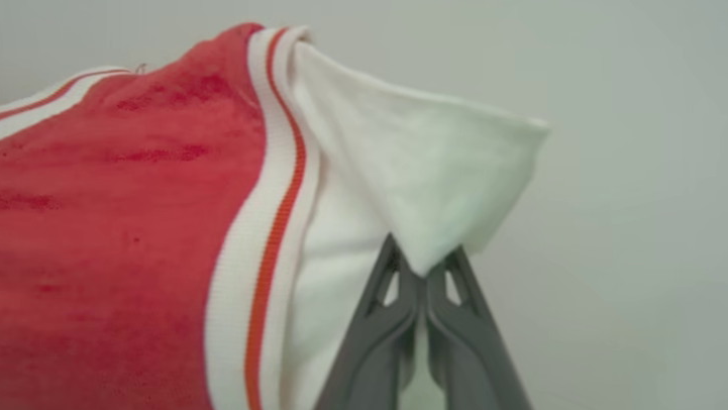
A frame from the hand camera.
Question: Quick check: how far is the point at (722, 22) from the point at (317, 15)?
[a] 5.4 centimetres
[b] 11.1 centimetres
[c] 2.7 centimetres
[d] 22.5 centimetres
Answer: [d] 22.5 centimetres

Question: Find the depth of the point at (572, 47).
[a] 13.6 centimetres
[b] 6.9 centimetres
[c] 26.8 centimetres
[d] 52.8 centimetres
Answer: [c] 26.8 centimetres

Question: In terms of distance to the camera, which is greater: the point at (722, 22) or the point at (597, 267)?
[a] the point at (597, 267)
[b] the point at (722, 22)
Answer: [a] the point at (597, 267)

Question: Am I right that the point at (625, 2) is closer to the camera than the point at (541, 370), or not?
[a] Yes
[b] No
Answer: [a] Yes

Question: The point at (625, 2) is how far from the point at (572, 47)?
[a] 3.6 centimetres
[b] 1.1 centimetres
[c] 2.0 centimetres
Answer: [a] 3.6 centimetres

